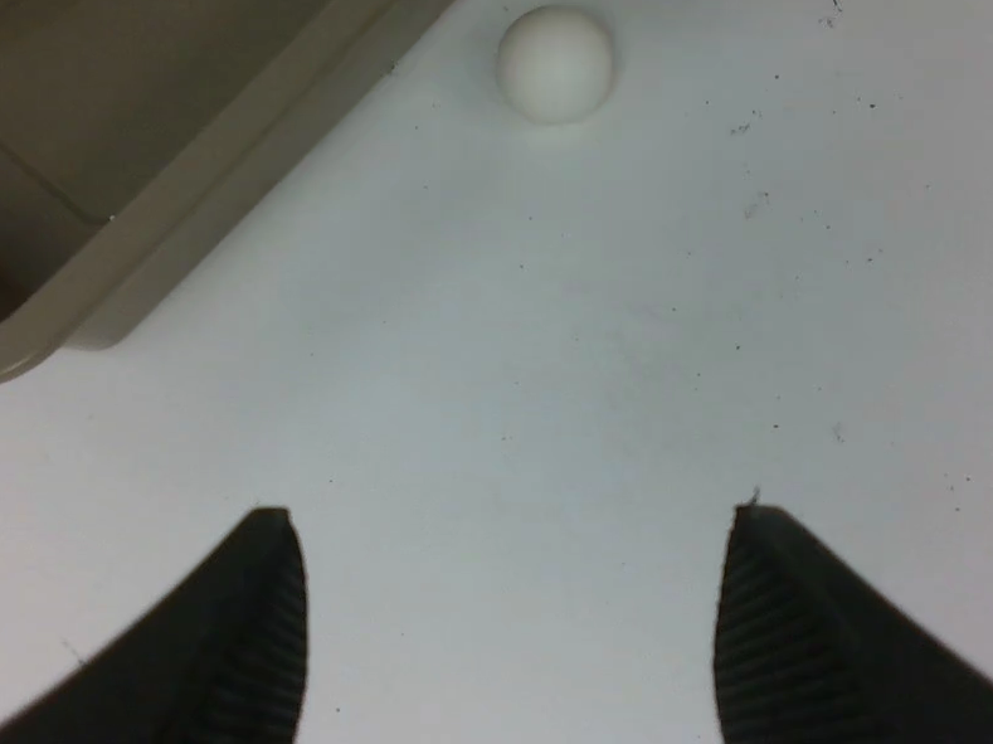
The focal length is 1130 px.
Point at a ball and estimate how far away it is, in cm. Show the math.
Pixel: (556, 53)
Edges: (556, 6), (556, 124)
Size in pixels = 124 − 6 = 118 px
Physical size ≈ 4.0 cm
Distance from the camera = focal length × physical size / size in pixels = 1130 × 4.0 / 118 = 38.3 cm
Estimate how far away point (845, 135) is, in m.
0.41
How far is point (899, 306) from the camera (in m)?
0.38
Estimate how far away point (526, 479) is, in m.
0.37
